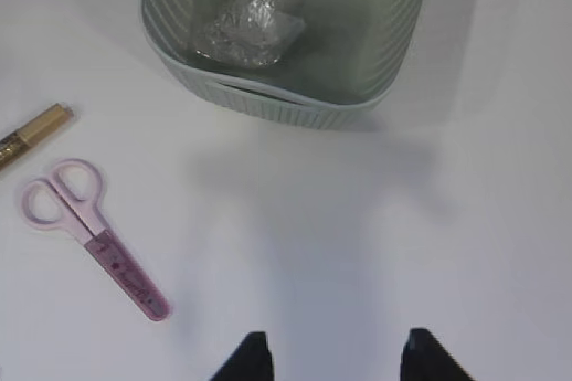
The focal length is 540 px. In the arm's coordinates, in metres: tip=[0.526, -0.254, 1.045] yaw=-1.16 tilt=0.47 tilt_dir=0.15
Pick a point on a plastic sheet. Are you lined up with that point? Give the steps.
Plastic sheet: pixel (251, 25)
Where the gripper would land: (278, 278)
Error right in the picture: about -0.019 m
Error up in the picture: about 0.167 m
Picture right, in the arm's axes = (cos(yaw), sin(yaw)) = (cos(-1.16), sin(-1.16)) = (0.399, -0.917)
Picture up, in the arm's axes = (-sin(yaw), cos(yaw)) = (0.917, 0.399)
Move = error right * picture right + error up * picture up = -0.019 * (0.399, -0.917) + 0.167 * (0.917, 0.399) = (0.146, 0.084) m
New position = tip + move = (0.526, -0.254) + (0.146, 0.084) = (0.672, -0.170) m
Distance to move = sqrt(0.146^2 + 0.084^2) = 0.168 m
Lined up (within 0.02 m)? 0.168 >= 0.02, so no
